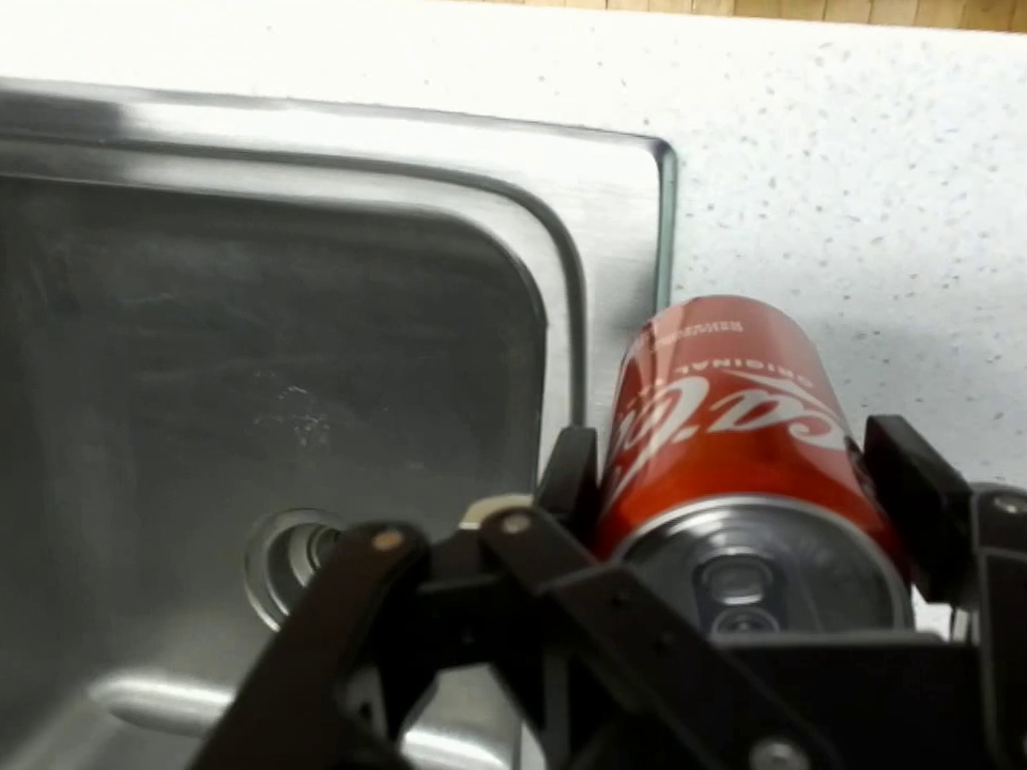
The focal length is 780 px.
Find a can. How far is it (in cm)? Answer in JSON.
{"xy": [741, 520], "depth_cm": 13.0}
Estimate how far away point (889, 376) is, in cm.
30.6
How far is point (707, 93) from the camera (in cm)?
28.4
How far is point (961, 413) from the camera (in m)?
0.306
